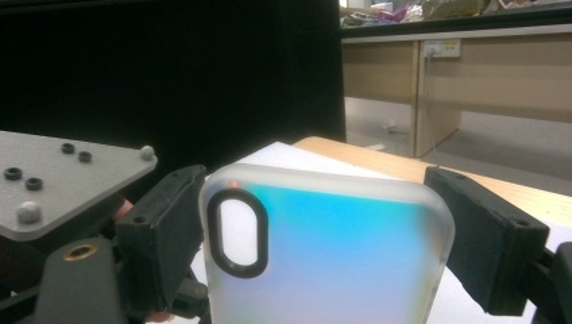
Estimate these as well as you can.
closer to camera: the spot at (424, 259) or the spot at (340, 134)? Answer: The spot at (424, 259)
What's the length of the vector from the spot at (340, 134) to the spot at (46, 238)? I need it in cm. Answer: About 146 centimetres
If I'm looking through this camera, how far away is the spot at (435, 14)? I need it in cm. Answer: About 144 centimetres
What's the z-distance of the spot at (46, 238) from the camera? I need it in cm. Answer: About 11 centimetres
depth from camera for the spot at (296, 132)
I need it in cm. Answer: About 164 centimetres
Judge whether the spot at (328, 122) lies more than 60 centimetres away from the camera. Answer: Yep
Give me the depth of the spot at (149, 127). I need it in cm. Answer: About 112 centimetres
